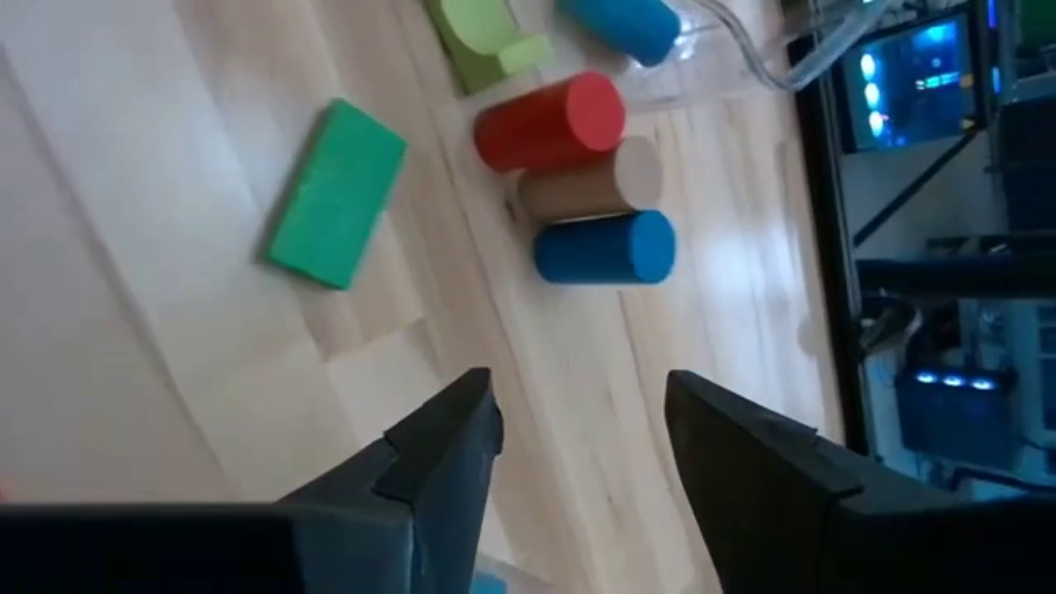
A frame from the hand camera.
For a 6.5 centimeters opening, is the block @ <353, 162> narrow enough? Yes
The blue cylinder @ <614, 249> — real length in cm? Tell me briefly. Looks like 6.5 centimeters.
is the blue cylinder @ <614, 249> thinner than 1 centimeter across No
how far the block @ <353, 162> from the blue cylinder @ <614, 249>
[cm] Tell me briefly. Best guess: 10.4 centimeters.
Give me the range from the camera to the block @ <353, 162>. [cm] Answer in a sentence. That's 18.7 centimeters.
Give me a length estimate for the block @ <353, 162>. [cm] Answer in a sentence. I'd say 5.9 centimeters.
